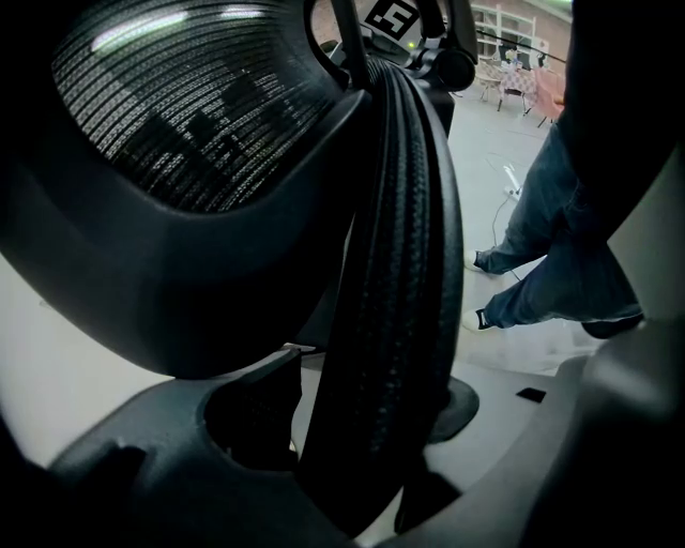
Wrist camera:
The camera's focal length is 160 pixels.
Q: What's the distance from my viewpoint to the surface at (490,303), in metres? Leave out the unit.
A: 0.725
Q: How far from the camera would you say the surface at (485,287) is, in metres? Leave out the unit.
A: 0.820
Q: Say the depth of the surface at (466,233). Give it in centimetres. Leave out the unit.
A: 95.3
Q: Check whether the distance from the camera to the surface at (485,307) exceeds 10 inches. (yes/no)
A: yes
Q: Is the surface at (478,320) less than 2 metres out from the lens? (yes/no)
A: yes
